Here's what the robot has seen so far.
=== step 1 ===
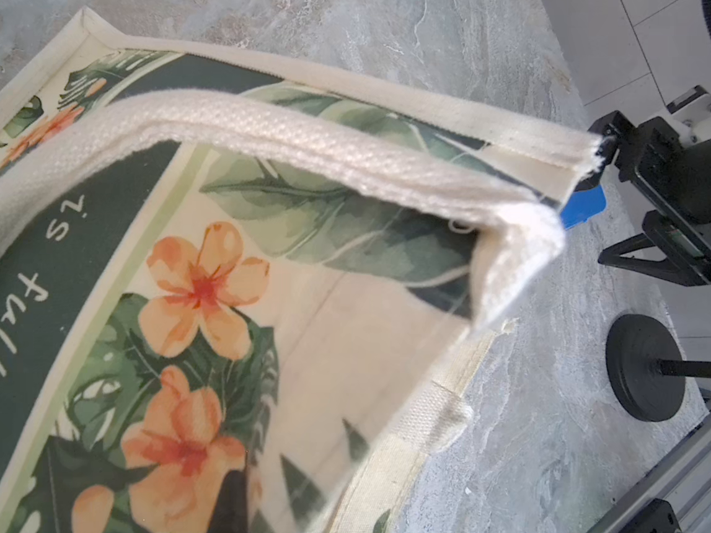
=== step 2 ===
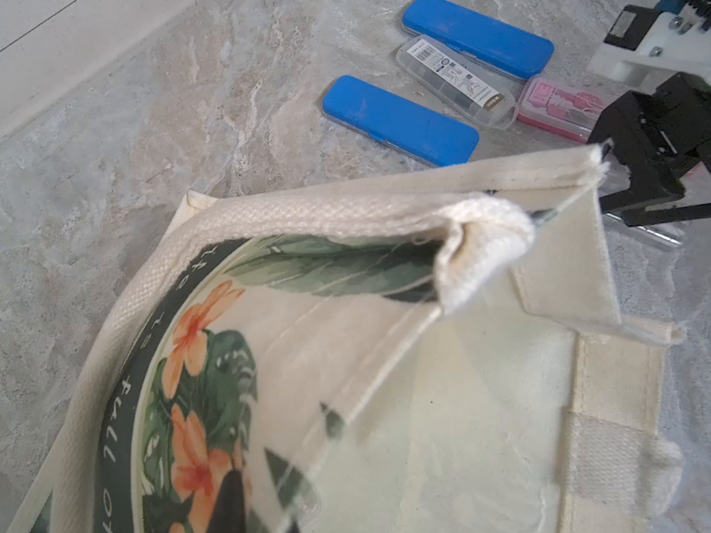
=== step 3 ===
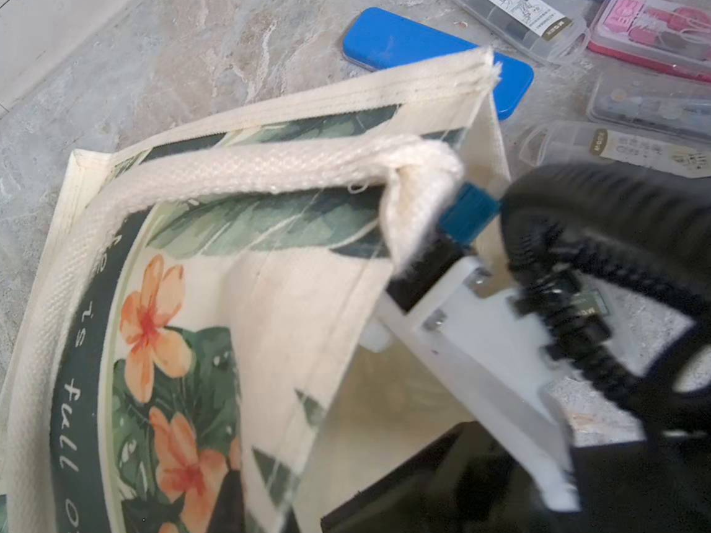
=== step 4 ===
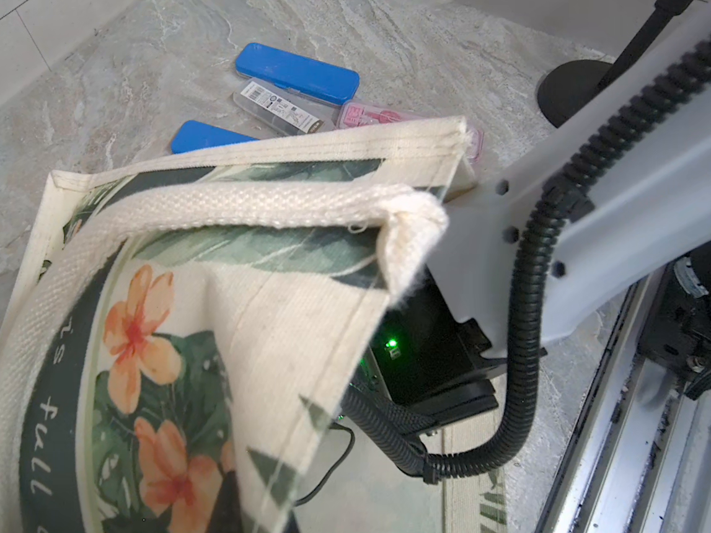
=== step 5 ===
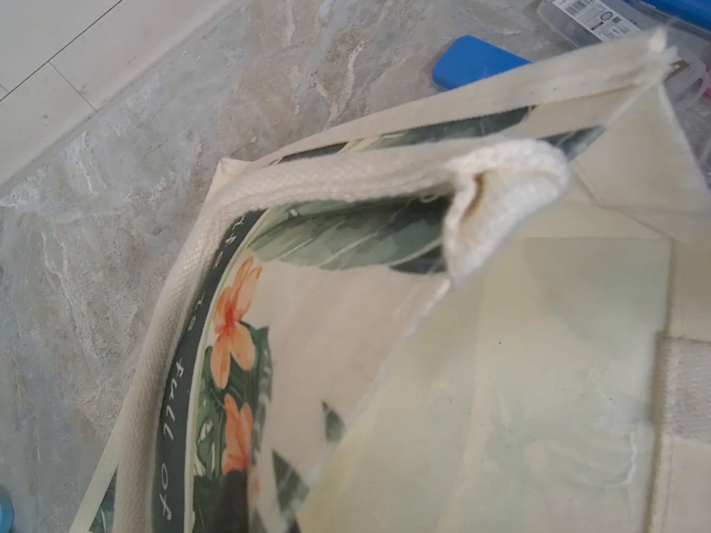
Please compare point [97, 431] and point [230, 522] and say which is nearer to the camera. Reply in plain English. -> Should be point [230, 522].
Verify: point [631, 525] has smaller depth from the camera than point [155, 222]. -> yes
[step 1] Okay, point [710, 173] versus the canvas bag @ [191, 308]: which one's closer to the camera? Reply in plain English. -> Going with the canvas bag @ [191, 308].
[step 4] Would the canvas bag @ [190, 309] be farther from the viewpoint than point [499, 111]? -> no
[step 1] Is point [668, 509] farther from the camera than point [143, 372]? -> yes
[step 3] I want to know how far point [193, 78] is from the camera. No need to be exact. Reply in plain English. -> About 16 inches from the camera.
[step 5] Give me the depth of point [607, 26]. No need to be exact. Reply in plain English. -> I'd say 16 inches.
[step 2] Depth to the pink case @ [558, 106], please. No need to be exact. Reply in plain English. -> Looks like 18 inches.
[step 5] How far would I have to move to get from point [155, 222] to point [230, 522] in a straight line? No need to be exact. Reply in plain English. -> approx 16 inches
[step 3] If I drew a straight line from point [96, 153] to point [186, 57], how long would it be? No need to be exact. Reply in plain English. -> Around 5 inches, point to point.
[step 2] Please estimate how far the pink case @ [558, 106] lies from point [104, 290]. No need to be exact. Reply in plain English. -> My estimate is 19 inches.
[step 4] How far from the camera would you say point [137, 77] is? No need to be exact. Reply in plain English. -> About 19 inches from the camera.
